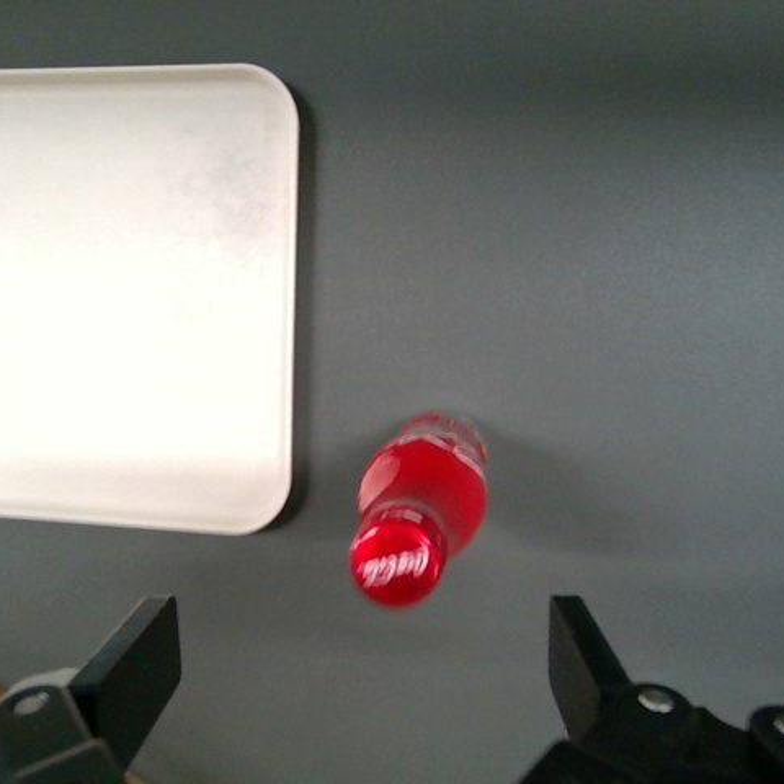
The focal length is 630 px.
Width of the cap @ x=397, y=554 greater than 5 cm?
No
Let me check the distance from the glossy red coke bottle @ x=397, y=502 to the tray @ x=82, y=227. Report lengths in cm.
28.7
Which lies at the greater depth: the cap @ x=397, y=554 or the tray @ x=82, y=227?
tray
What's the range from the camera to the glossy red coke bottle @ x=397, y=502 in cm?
19.4
